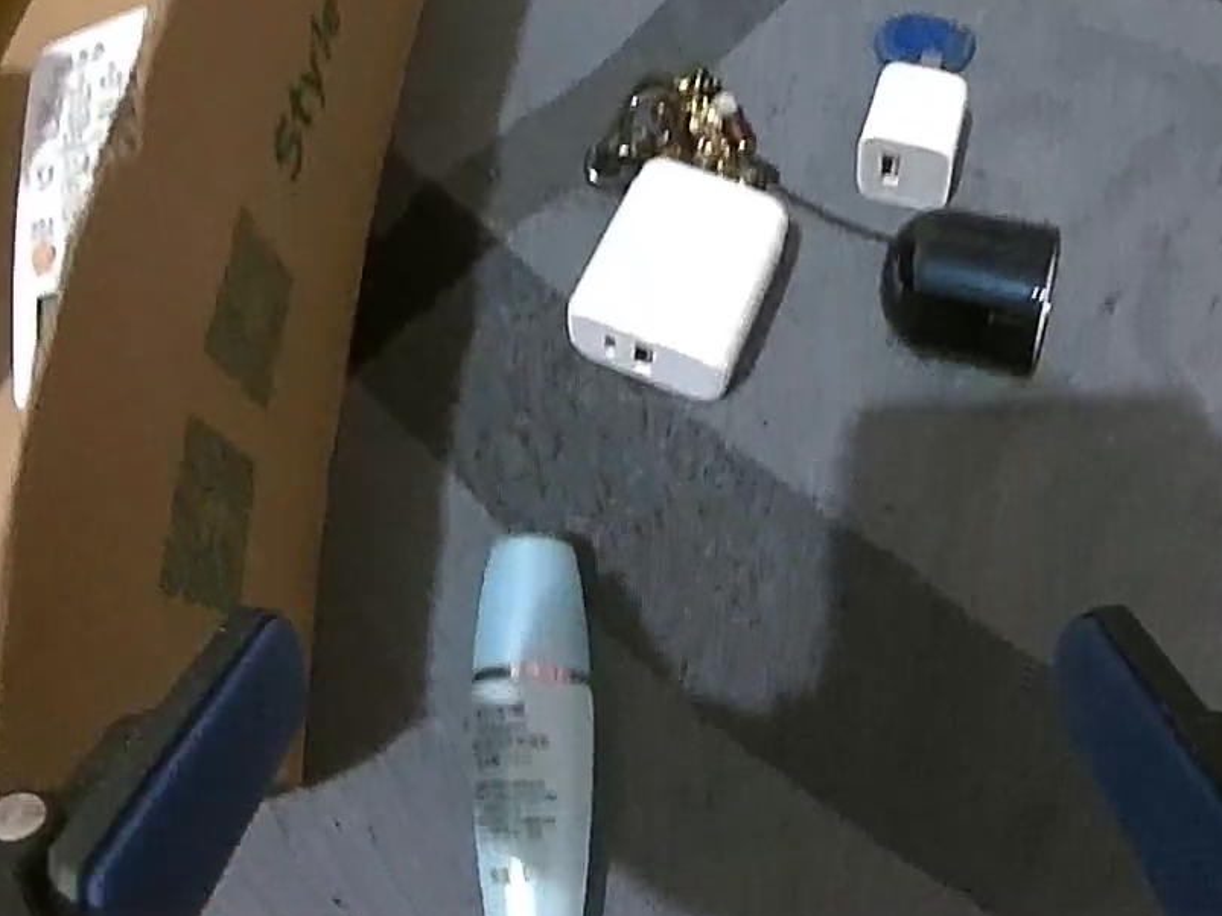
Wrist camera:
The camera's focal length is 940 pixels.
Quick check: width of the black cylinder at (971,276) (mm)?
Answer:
41 mm
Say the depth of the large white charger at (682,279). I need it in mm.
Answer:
230 mm
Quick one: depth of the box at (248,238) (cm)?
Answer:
17.7 cm
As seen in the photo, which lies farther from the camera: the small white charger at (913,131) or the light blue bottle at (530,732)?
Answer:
the small white charger
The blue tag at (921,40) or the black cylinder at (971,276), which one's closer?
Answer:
the black cylinder
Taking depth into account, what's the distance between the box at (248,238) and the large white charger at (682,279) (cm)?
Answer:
10.3 cm
